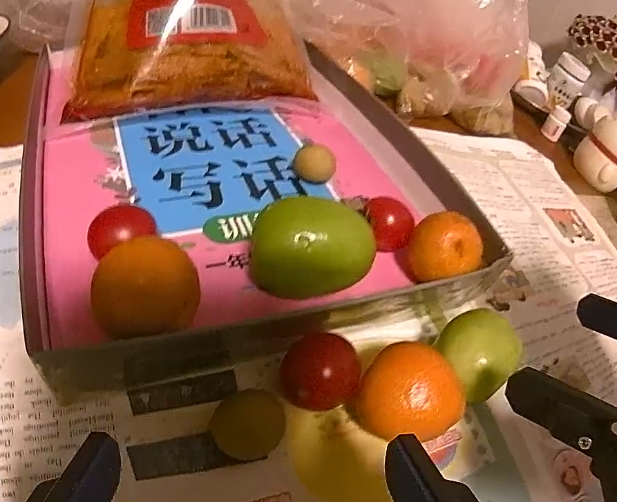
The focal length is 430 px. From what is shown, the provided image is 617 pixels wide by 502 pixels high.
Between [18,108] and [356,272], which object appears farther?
[18,108]

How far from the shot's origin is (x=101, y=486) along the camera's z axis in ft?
0.27

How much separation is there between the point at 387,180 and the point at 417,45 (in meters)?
0.17

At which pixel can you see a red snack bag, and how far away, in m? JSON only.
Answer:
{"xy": [190, 33], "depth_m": 0.249}

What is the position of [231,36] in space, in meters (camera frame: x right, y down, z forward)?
(-0.047, -0.148, 0.261)

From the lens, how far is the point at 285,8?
32.3 cm

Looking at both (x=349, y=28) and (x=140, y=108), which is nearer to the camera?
(x=140, y=108)

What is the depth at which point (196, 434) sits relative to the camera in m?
0.15

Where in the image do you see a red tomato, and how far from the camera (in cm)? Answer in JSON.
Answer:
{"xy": [319, 370], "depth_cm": 15.0}

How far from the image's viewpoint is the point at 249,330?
0.477 feet

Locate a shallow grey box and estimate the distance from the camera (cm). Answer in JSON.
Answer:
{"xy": [266, 330], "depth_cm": 15.1}

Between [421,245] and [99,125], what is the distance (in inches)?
8.17

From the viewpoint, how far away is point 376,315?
183mm

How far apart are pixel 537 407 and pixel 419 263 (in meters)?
0.09

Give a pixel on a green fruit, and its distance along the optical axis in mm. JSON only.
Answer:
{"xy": [480, 352], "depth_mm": 169}

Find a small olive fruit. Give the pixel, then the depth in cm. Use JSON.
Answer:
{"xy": [247, 425], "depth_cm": 13.5}

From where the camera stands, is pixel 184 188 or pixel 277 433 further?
pixel 184 188

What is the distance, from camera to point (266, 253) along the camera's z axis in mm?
166

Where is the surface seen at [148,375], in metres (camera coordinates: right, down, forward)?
(-0.060, 0.046, 0.147)

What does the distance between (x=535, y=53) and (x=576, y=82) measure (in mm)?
79

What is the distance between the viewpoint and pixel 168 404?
0.15m

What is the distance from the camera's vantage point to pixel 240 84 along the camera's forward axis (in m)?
0.28
